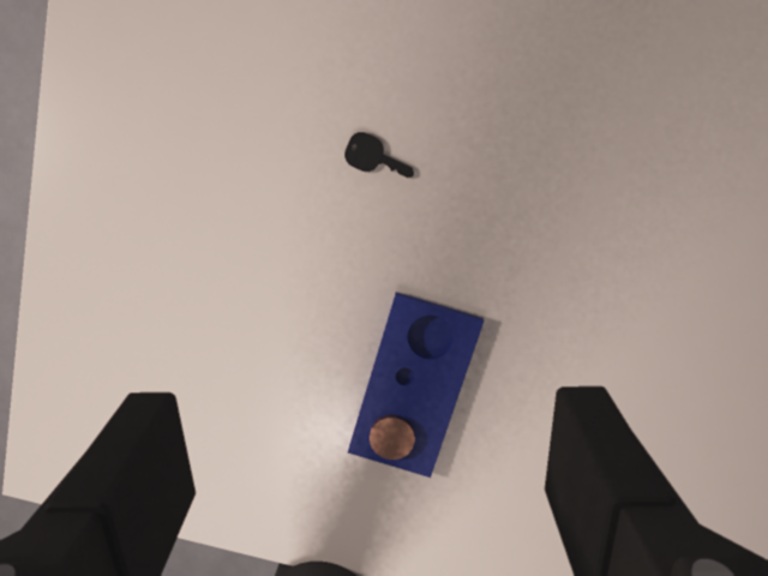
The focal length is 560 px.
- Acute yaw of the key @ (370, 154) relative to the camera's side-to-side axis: 25 deg
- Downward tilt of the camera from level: 78 deg
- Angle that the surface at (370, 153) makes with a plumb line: 90 deg
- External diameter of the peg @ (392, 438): 1.3 inches
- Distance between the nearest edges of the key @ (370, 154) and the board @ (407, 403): 3.1 inches
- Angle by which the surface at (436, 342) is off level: 0 deg
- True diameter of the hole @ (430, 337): 1.3 inches
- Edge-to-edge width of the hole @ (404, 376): 0.5 inches
